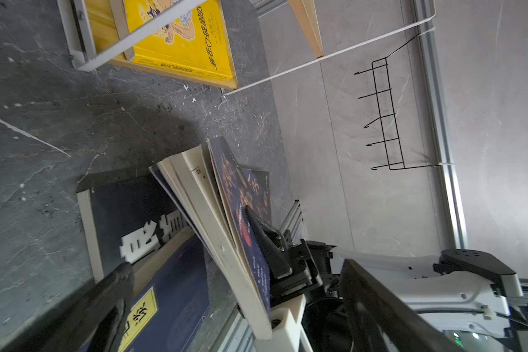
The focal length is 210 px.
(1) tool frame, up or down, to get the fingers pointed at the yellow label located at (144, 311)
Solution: It's down.
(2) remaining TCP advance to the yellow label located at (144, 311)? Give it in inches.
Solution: It's 2.1 in.
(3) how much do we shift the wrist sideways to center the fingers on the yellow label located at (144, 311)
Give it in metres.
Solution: 0.090 m to the left.
